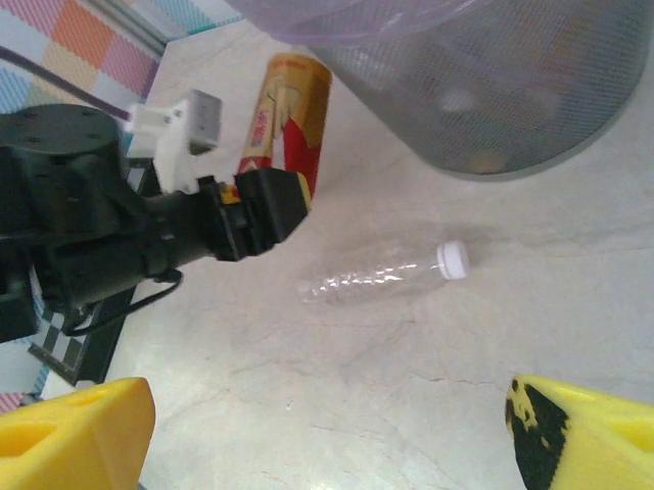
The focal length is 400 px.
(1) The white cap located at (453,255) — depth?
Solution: 12.6 inches
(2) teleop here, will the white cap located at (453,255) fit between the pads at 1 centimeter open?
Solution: no
